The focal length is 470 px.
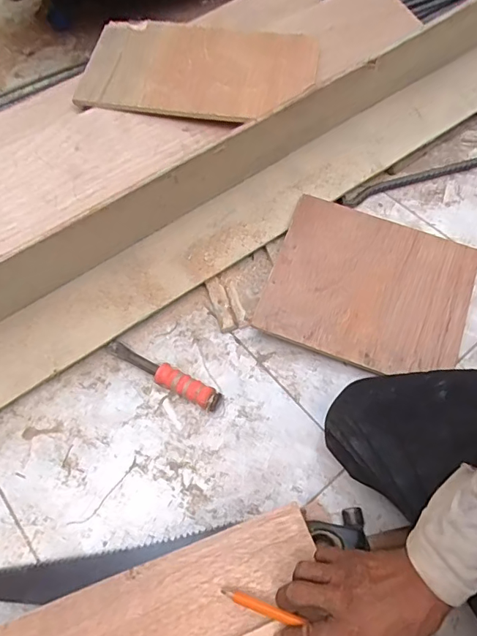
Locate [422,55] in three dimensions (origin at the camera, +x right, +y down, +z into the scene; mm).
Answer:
(302, -431, 774)

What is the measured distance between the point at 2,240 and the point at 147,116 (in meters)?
0.312

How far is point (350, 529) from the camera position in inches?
22.20

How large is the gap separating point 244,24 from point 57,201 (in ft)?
1.545

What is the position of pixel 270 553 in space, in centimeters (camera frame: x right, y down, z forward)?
(3.4, 25.2, 50.6)

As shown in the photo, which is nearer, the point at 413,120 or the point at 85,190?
the point at 85,190

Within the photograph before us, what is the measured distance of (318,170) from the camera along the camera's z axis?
0.815 m

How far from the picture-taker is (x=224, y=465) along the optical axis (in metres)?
0.656

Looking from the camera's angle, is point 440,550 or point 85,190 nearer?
point 440,550

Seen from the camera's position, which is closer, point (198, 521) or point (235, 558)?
point (235, 558)

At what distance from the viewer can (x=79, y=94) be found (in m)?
0.803

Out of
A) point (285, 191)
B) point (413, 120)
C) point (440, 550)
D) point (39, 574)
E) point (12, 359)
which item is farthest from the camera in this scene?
point (413, 120)

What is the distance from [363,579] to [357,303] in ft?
1.315

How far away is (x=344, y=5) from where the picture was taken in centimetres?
89.0

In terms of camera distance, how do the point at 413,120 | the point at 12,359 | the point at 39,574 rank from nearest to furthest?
the point at 39,574 < the point at 12,359 < the point at 413,120

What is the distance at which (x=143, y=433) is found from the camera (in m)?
0.683

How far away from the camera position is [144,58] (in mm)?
831

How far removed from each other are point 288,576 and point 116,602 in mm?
179

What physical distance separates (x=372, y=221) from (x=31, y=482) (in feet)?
2.144

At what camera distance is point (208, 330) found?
758mm

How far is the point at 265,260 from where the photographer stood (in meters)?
0.810

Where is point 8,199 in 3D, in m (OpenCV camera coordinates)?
(-0.361, -0.187, 0.741)

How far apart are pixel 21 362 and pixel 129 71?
0.526 meters
